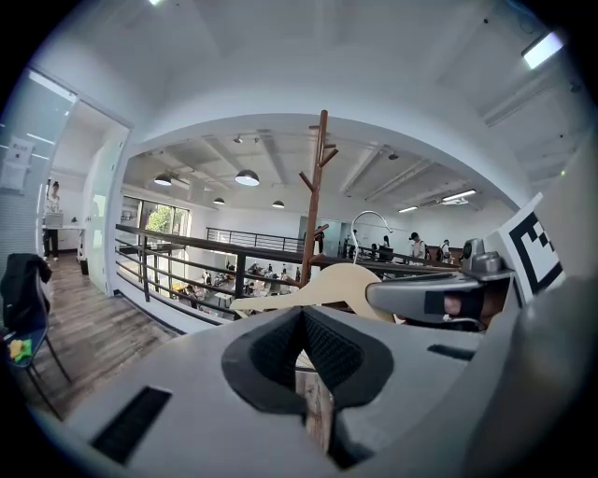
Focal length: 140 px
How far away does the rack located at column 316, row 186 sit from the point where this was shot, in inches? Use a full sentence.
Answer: The depth of the rack located at column 316, row 186 is 21.6 inches.
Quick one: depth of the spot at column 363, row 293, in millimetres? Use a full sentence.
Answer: From where the picture was taken, the spot at column 363, row 293 is about 144 millimetres away.
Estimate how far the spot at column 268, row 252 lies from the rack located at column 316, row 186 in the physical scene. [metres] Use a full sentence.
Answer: The rack located at column 316, row 186 and the spot at column 268, row 252 are 0.709 metres apart.
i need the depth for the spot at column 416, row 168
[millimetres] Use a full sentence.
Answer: From the lens, the spot at column 416, row 168 is about 3142 millimetres away.
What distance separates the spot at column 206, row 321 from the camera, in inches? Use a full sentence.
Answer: The distance between the lens and the spot at column 206, row 321 is 44.5 inches.
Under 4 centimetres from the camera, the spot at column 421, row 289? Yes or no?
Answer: no
